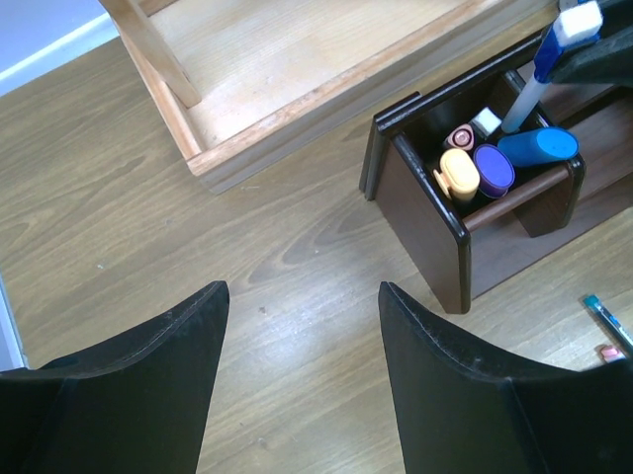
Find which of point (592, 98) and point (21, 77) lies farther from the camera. point (21, 77)
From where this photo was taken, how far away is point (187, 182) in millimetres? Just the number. 378
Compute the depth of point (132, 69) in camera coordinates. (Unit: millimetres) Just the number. 412
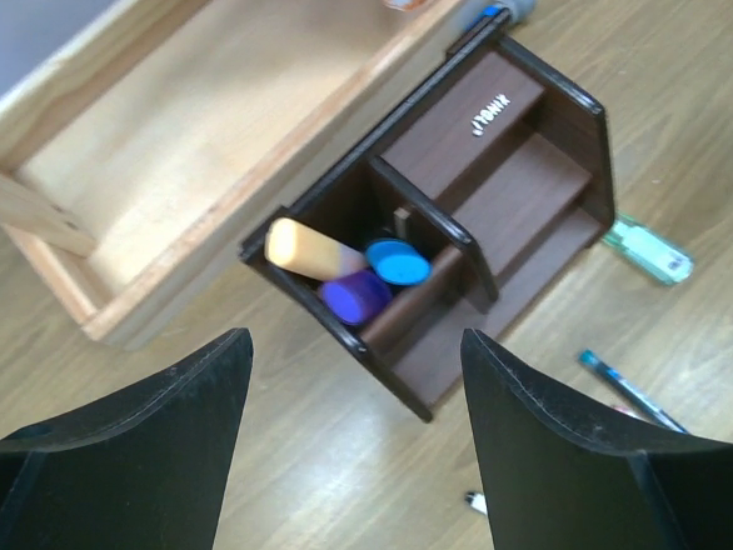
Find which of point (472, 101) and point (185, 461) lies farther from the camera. point (472, 101)
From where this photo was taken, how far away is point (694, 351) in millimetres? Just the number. 337
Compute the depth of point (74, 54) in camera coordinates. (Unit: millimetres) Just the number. 429
